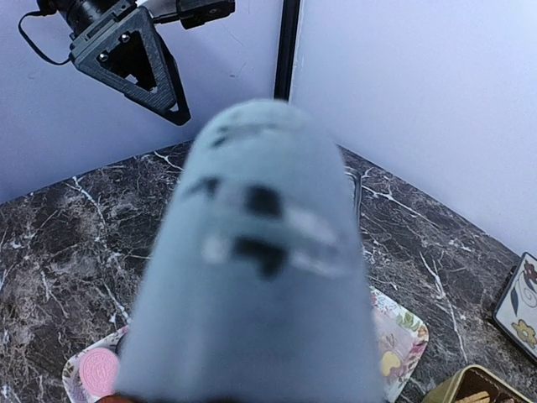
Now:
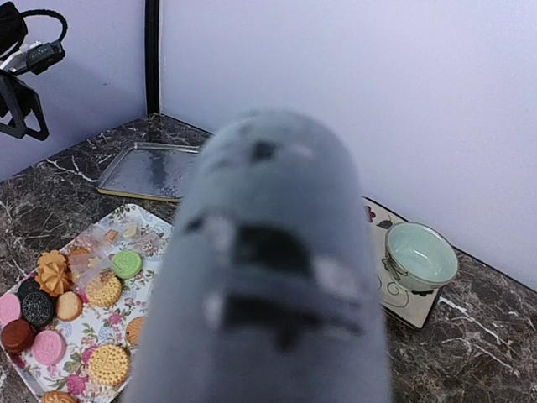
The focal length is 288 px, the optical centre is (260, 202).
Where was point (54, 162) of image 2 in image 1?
[166, 157]
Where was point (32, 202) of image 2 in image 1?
[136, 205]
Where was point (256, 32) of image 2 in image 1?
[428, 44]
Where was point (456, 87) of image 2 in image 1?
out of view
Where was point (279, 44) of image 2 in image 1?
[457, 62]
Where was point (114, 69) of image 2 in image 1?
[244, 60]
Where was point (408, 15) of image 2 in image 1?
out of view
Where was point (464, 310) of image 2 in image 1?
out of view
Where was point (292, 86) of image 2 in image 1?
[466, 113]
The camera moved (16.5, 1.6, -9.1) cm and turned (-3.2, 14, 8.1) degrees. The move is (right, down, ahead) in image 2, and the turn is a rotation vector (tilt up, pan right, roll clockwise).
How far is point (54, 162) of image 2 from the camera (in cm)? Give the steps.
Match in image 1: (166, 157)
Lens distortion: too large to triangulate
Depth by eye ≈ 53.2 cm
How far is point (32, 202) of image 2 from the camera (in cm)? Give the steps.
Match in image 1: (136, 205)
Lens distortion: too large to triangulate
Depth by eye ≈ 42.4 cm
